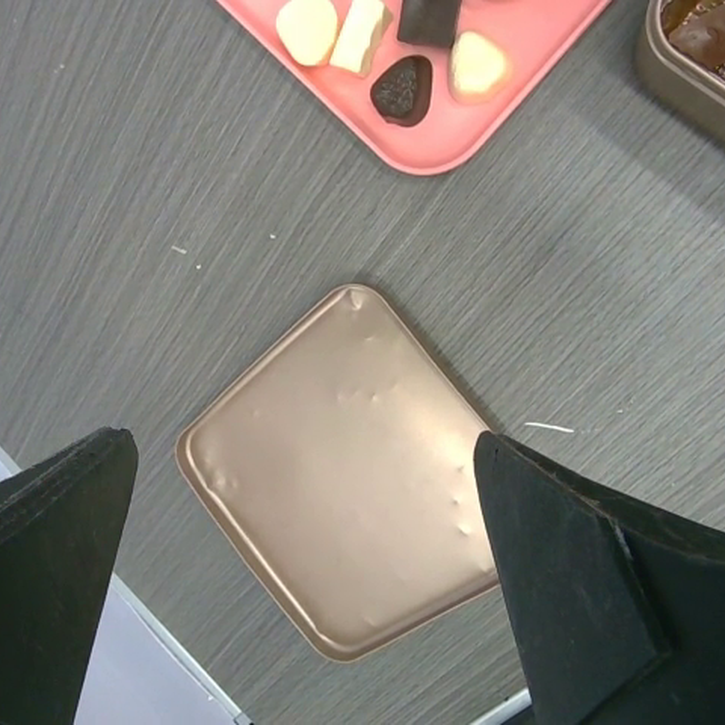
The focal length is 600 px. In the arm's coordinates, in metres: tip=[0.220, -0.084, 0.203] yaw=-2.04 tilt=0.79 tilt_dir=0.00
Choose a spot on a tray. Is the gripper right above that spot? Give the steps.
Tray: pixel (331, 461)
Where the gripper would land: (452, 337)
Offset right in the picture ≈ -0.070 m
Offset up in the picture ≈ -0.080 m
Picture right, in the arm's axes = (cos(yaw), sin(yaw)) = (cos(-2.04), sin(-2.04)) = (-0.452, -0.892)
Picture up, in the arm's axes = (-sin(yaw), cos(yaw)) = (0.892, -0.452)
Move = offset right · picture right + offset up · picture up = -0.070 · (-0.452, -0.892) + (-0.080) · (0.892, -0.452) = (-0.040, 0.099) m
Target = tip + move = (0.220, -0.084) + (-0.040, 0.099) = (0.180, 0.015) m
Length of the move = √((-0.040)² + 0.099²) = 0.107 m
Lined up (within 0.02 m)? 0.107 ≥ 0.02, so no
